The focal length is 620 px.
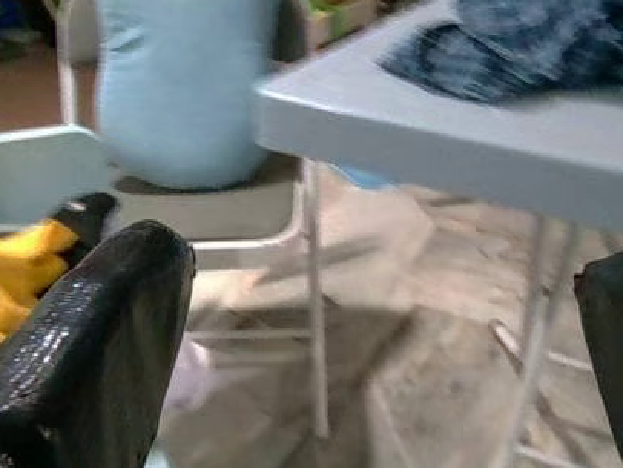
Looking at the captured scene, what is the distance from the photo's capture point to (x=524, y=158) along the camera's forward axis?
1.202 feet

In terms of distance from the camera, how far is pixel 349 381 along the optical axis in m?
1.20

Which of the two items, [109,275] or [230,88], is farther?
[230,88]

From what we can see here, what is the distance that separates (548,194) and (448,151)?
6.6 centimetres

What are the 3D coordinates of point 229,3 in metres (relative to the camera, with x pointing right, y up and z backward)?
(-0.126, 0.356, -0.980)

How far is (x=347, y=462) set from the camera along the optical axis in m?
1.04

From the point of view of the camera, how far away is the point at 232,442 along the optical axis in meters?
1.08

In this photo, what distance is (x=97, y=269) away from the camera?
81 millimetres

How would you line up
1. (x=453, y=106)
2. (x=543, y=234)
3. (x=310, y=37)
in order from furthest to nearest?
(x=310, y=37)
(x=543, y=234)
(x=453, y=106)

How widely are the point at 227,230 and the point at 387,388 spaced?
0.48 metres

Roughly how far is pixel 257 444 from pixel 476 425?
1.280 ft

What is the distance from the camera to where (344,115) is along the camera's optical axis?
0.42m

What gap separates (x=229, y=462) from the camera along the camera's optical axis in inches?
41.35

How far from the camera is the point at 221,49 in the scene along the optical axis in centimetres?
98.3

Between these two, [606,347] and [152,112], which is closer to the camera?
[606,347]

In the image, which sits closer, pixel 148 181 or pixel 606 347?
pixel 606 347

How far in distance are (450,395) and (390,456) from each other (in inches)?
7.18

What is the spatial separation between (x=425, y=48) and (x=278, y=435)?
808mm

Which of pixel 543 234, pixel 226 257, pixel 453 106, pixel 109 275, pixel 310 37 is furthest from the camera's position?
pixel 310 37

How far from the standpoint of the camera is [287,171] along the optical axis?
1054 millimetres

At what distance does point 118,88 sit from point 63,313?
0.99m

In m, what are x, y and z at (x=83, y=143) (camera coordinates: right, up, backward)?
(-0.251, 0.100, -0.704)

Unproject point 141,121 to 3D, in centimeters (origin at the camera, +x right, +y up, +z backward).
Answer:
(-26.5, 17.5, -99.4)
